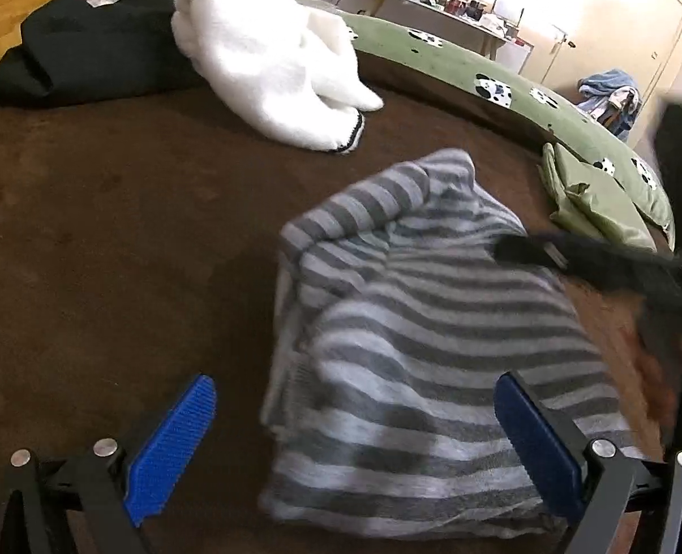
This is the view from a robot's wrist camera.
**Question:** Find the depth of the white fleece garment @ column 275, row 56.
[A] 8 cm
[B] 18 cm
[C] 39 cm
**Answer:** C

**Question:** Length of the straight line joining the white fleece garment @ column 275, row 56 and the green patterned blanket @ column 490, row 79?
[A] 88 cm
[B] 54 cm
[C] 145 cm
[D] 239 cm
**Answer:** B

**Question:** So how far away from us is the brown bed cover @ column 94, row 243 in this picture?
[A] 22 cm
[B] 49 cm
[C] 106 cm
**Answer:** A

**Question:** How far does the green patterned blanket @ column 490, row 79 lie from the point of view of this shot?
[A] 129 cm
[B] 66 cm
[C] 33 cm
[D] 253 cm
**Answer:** B

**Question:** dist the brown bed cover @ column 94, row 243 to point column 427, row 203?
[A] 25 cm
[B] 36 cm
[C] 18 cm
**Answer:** A

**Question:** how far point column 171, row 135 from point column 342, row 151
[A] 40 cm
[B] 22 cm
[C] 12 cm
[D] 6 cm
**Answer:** B

